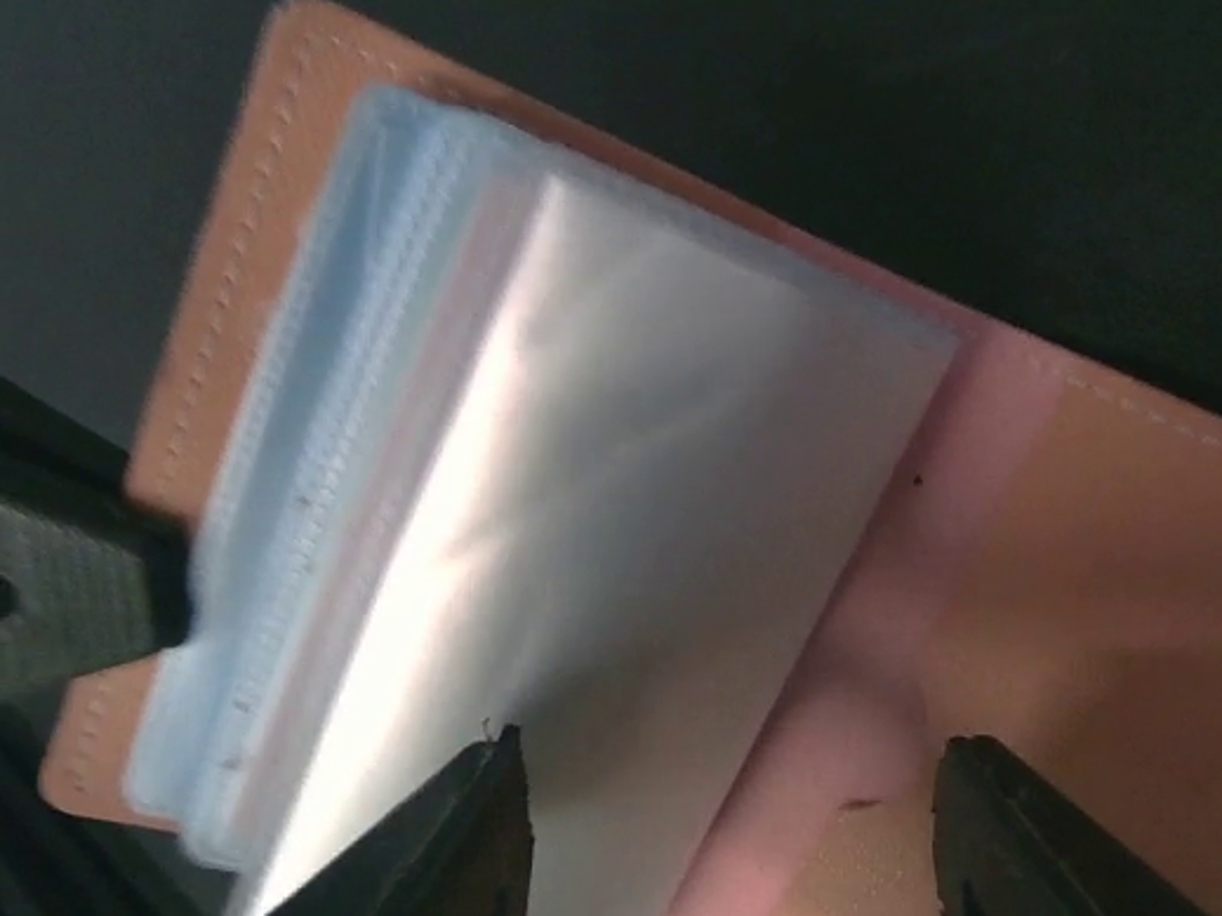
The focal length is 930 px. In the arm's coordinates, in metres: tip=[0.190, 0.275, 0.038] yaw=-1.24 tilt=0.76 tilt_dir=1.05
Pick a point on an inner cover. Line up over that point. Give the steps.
Inner cover: pixel (740, 841)
Going straight down, the gripper lands at: (840, 744)
Gap right in the picture ≈ -0.015 m
Gap up in the picture ≈ -0.014 m
Picture right, in the arm's axes = (cos(yaw), sin(yaw)) = (cos(-1.24), sin(-1.24)) = (0.325, -0.946)
Picture up, in the arm's axes = (-sin(yaw), cos(yaw)) = (0.946, 0.325)
Move = gap right × picture right + gap up × picture up = -0.015 × (0.325, -0.946) + (-0.014) × (0.946, 0.325) = (-0.018, 0.010) m
Goal = tip + move = (0.190, 0.275) + (-0.018, 0.010) = (0.172, 0.285) m
Distance to move = √((-0.018)² + 0.010²) = 0.021 m
Lined up before moving (within 0.02 m)? 0.021 ≥ 0.02, so no
